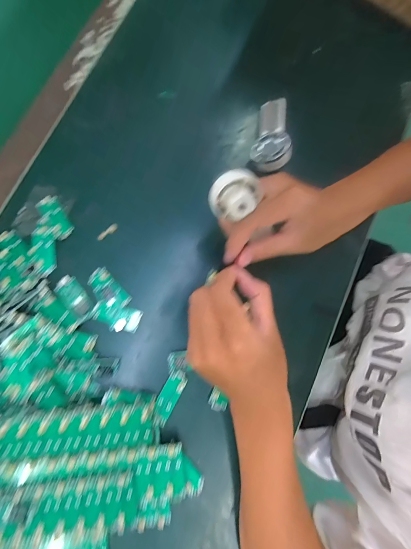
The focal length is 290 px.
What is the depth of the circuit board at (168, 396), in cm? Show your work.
Edge pixels: (182, 371), (155, 423)
True size ≈ 6.0 cm
Size in the image = √((182 − 155)² + (423 − 371)²) = 59 px
Depth = focal length × true size ÷ size in the image = 290 × 6.0 ÷ 59 = 29.5 cm
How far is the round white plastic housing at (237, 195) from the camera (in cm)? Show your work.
Edge pixels: (235, 168), (235, 222)
True size ≈ 4.3 cm
Size in the image = 222 − 168 = 54 px
Depth = focal length × true size ÷ size in the image = 290 × 4.3 ÷ 54 = 23.1 cm
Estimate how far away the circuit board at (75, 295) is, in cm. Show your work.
Edge pixels: (59, 279), (87, 313)
True size ≈ 4.7 cm
Size in the image = √((87 − 59)² + (313 − 279)²) = 44 px
Depth = focal length × true size ÷ size in the image = 290 × 4.7 ÷ 44 = 31.0 cm
